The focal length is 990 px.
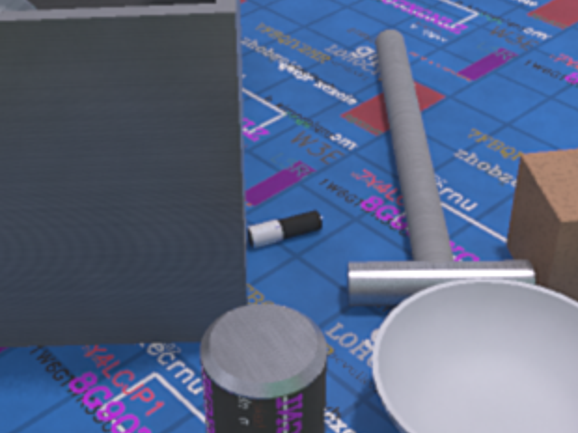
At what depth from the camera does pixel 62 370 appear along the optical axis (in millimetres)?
581

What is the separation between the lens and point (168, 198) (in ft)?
1.738

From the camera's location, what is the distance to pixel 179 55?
47.5 centimetres

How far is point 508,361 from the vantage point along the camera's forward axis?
57.9 centimetres

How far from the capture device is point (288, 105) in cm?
80.4

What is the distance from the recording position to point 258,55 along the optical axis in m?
0.868

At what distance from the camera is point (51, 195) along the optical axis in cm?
52.4

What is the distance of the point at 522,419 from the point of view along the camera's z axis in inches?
21.71

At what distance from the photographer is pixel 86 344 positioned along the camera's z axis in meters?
0.596
